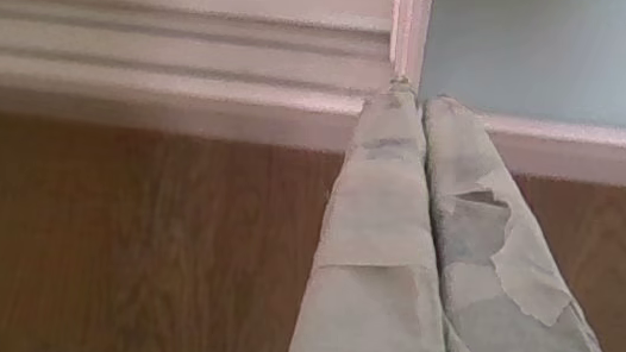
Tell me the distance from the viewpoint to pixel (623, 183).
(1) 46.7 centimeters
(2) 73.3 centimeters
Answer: 2
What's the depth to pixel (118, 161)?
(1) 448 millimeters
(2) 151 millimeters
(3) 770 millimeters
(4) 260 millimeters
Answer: 3
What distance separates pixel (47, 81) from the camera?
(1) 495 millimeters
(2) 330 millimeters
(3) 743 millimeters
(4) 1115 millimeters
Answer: 3
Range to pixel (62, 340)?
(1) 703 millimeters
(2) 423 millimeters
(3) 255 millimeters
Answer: 1
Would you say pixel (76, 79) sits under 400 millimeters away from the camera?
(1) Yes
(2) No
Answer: 2
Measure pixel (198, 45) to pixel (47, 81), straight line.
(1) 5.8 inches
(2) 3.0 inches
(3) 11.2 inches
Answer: 1
